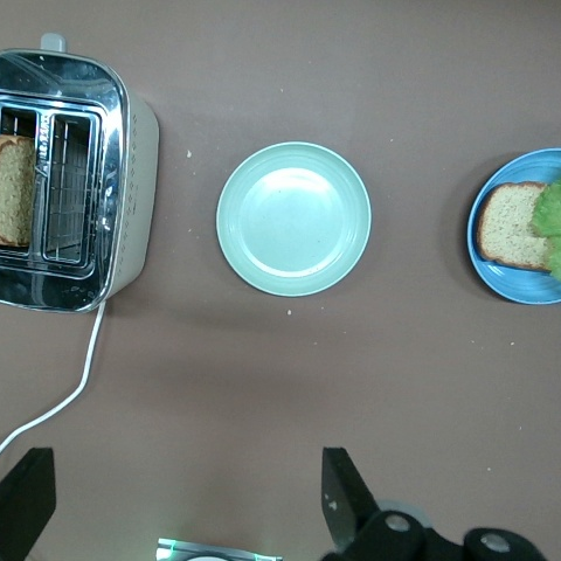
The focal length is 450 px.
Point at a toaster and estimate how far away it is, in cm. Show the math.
Pixel: (91, 129)
Opposite edges: (49, 310), (70, 55)
Apparent size = sqrt((70 - 49)**2 + (310 - 55)**2) = 256 px
Real size ~ 24.3 cm
Distance = focal length * real size / apparent size = 450 * 24.3 / 256 = 42.7 cm
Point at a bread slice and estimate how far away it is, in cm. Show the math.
Pixel: (2, 181)
Opposite edges: (3, 136), (3, 244)
Apparent size = 244 - 136 = 108 px
Real size ~ 9.9 cm
Distance = focal length * real size / apparent size = 450 * 9.9 / 108 = 41.2 cm
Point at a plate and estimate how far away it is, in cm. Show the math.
Pixel: (293, 207)
Opposite edges: (238, 274), (349, 163)
Apparent size = sqrt((349 - 238)**2 + (274 - 163)**2) = 157 px
Real size ~ 19.9 cm
Distance = focal length * real size / apparent size = 450 * 19.9 / 157 = 57.0 cm
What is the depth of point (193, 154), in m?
0.60
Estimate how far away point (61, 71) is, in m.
0.41
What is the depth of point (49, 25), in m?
0.58
